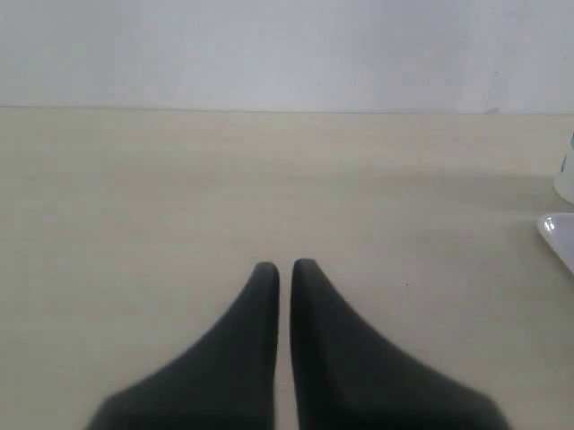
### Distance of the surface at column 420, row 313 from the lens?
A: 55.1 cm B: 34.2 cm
B

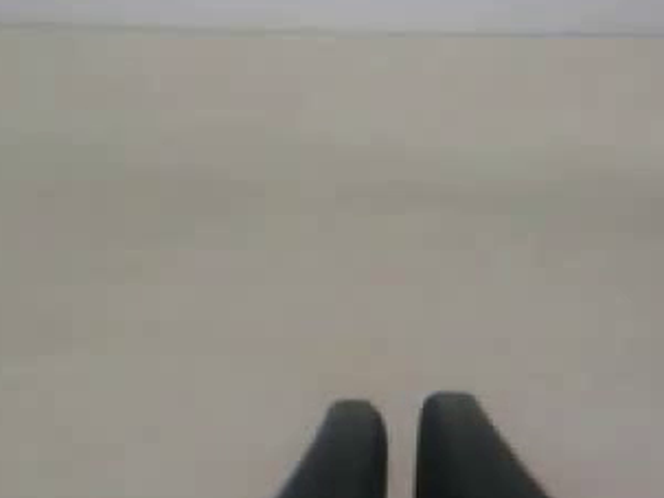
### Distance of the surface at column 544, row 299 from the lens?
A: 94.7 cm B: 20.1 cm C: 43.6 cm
C

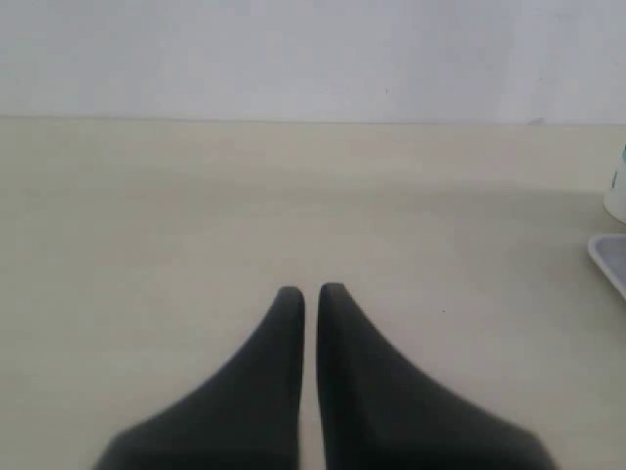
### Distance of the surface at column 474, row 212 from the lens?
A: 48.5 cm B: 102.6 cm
A

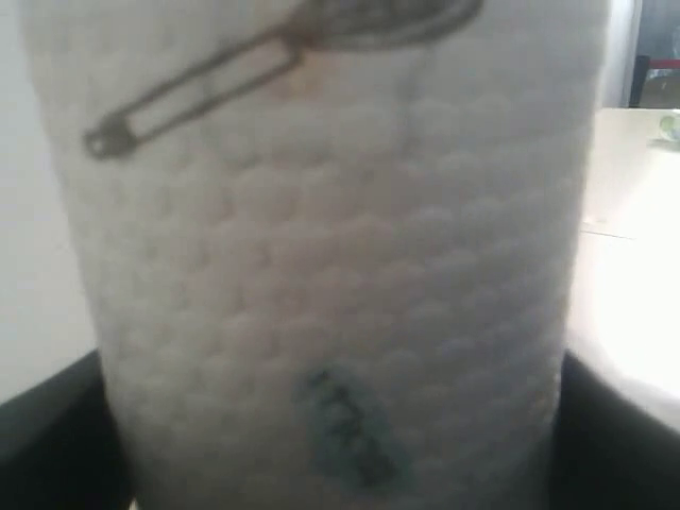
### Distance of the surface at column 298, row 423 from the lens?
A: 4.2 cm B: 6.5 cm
B

